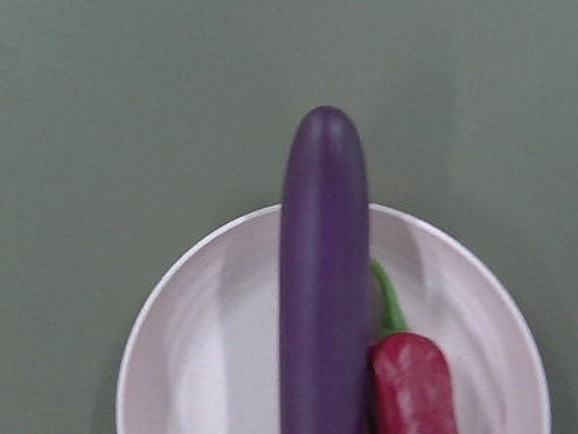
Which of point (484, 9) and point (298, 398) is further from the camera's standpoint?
point (484, 9)

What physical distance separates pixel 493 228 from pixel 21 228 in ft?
0.818

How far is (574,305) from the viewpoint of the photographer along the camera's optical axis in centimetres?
35.3

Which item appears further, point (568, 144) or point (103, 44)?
point (103, 44)

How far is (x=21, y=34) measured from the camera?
0.400 meters

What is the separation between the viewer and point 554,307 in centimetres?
35.4

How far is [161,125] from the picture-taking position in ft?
1.264

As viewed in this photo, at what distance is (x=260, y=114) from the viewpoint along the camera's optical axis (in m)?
0.382

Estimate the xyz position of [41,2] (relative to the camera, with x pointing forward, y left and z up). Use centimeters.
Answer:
(40.2, 13.7, 11.9)

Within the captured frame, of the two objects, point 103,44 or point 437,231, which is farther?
point 103,44

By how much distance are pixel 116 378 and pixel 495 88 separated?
25.1 centimetres

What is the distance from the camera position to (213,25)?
393 millimetres

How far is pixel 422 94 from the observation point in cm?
37.7

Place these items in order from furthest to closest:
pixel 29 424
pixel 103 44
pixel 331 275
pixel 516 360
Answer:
pixel 103 44 → pixel 29 424 → pixel 516 360 → pixel 331 275

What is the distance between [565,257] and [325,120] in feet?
0.494

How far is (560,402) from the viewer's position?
346 millimetres

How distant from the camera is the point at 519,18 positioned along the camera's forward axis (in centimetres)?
38.0

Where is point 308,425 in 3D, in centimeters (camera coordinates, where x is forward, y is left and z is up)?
(29.9, -0.8, -9.0)

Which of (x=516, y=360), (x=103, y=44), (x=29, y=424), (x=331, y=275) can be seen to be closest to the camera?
(x=331, y=275)

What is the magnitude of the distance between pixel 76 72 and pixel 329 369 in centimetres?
21.8

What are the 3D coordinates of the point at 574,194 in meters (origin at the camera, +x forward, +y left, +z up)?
(0.362, -0.149, 0.012)

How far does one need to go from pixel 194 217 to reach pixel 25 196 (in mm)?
93

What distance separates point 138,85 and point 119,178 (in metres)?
0.052
